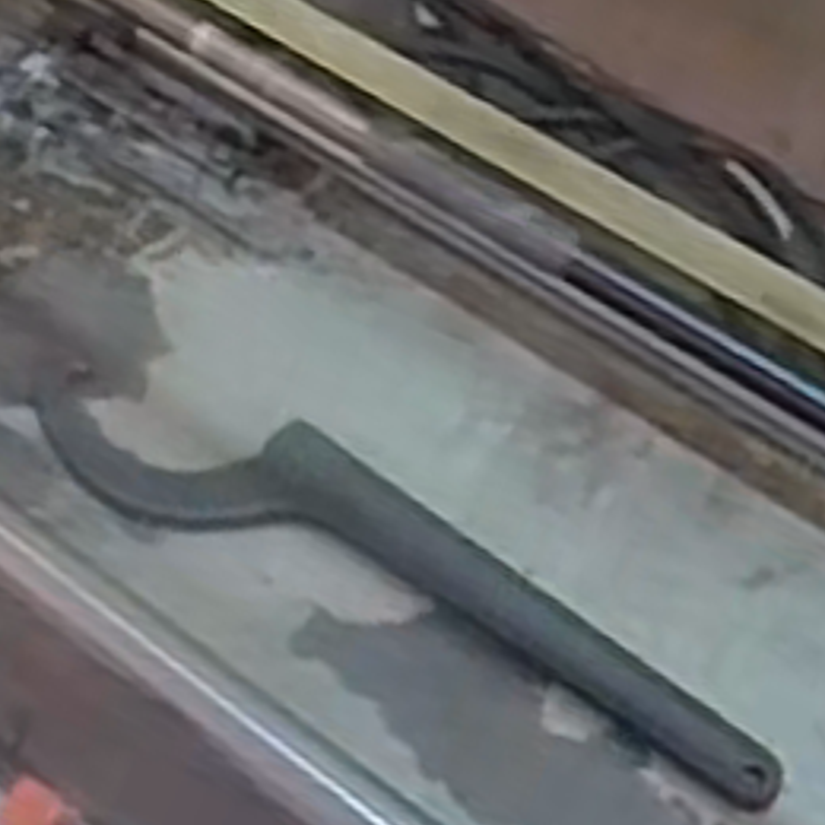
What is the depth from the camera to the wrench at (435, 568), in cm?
79.3
